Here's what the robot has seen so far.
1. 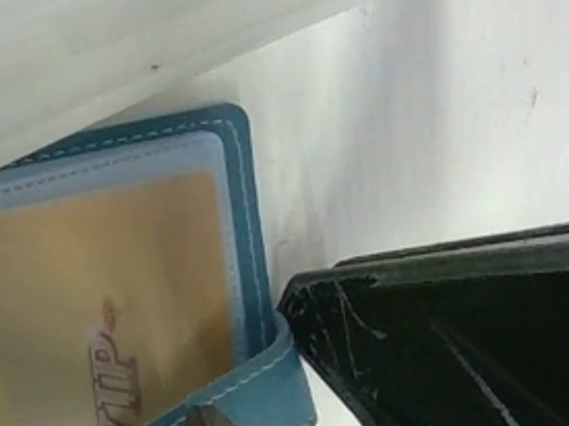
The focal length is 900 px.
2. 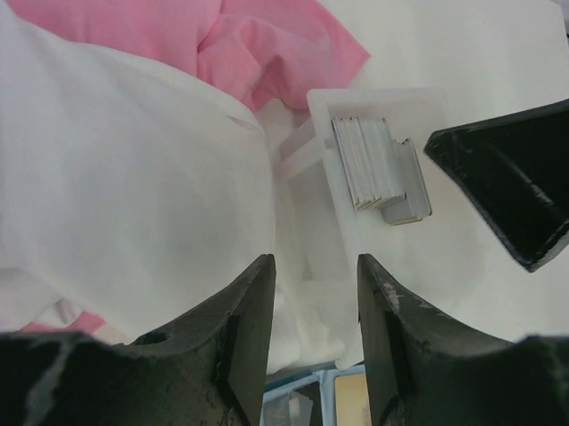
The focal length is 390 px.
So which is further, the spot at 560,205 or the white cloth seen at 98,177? The white cloth seen at 98,177.
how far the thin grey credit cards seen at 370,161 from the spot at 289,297 11.7 centimeters.
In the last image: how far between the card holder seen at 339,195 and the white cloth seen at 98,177 12.3 centimeters.
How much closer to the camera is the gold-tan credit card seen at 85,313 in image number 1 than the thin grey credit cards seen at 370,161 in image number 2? 9.9 centimeters.
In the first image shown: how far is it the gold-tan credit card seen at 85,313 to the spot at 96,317 0.2 centimeters.
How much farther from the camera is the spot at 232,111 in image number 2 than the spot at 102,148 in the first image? 11.5 centimeters.
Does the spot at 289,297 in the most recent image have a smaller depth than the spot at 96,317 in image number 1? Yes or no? No.
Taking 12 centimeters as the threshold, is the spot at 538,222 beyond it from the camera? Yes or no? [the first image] Yes.
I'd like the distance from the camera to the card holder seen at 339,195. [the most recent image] 22.4 centimeters.
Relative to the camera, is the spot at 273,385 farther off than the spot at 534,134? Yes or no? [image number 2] Yes.
